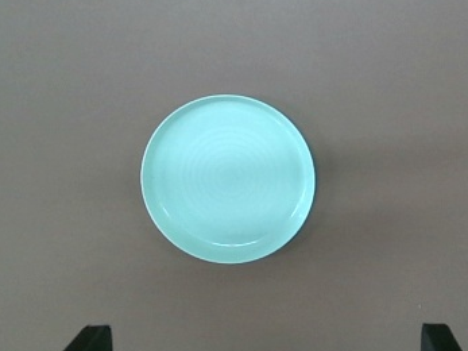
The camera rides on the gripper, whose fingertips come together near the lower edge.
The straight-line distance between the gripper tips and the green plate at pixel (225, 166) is 16.2in.
